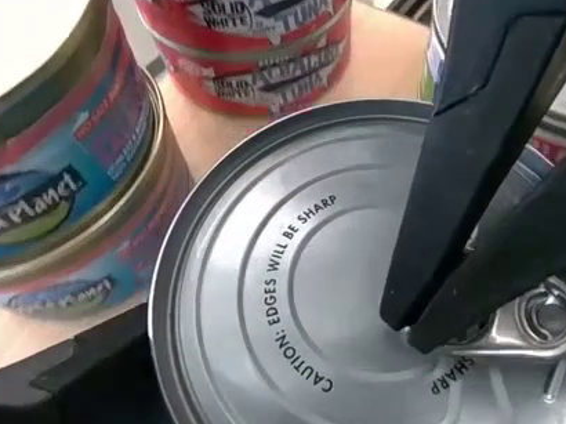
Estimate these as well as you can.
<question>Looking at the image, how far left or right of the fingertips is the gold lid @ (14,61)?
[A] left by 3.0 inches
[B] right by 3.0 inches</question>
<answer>A</answer>
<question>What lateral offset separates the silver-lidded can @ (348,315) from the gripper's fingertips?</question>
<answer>Left by 0.3 inches.</answer>
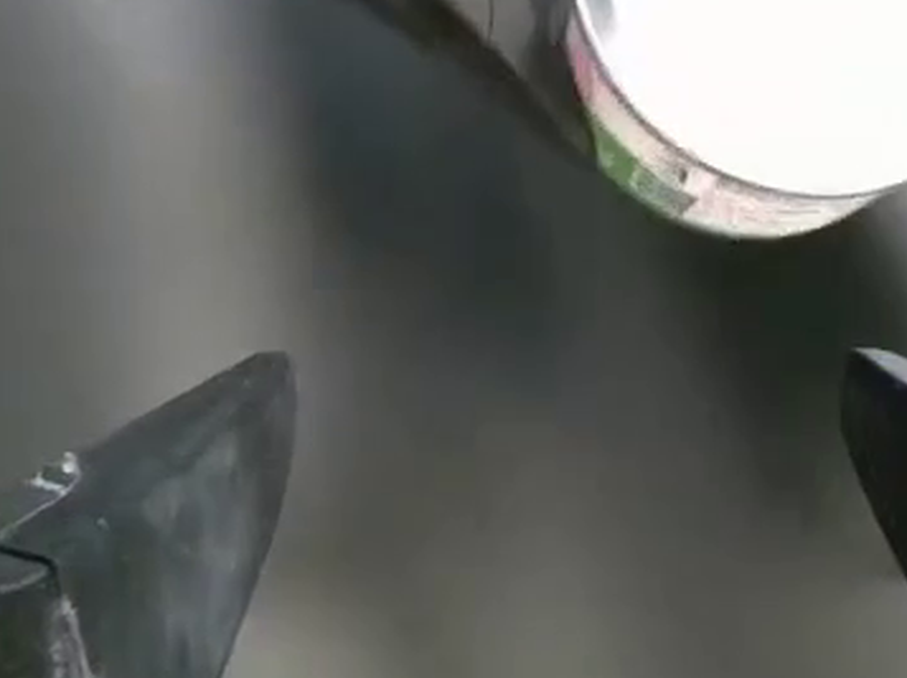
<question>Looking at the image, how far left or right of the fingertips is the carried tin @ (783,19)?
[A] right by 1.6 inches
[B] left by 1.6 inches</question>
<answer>A</answer>
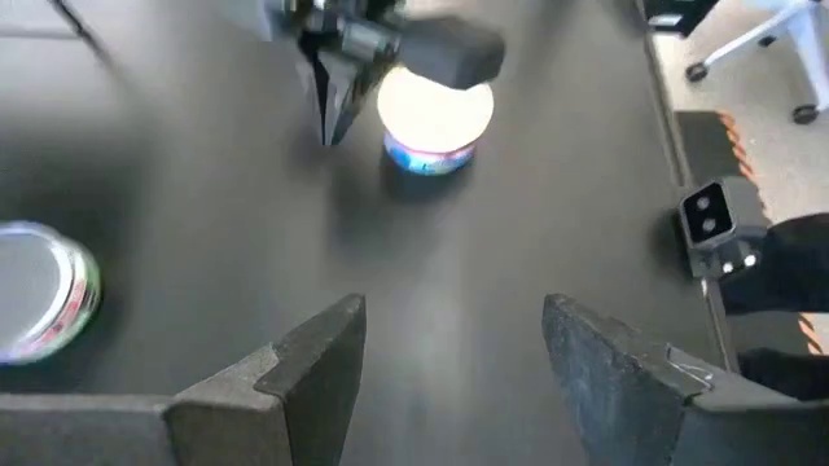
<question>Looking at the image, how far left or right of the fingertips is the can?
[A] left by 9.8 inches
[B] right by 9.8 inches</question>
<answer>A</answer>
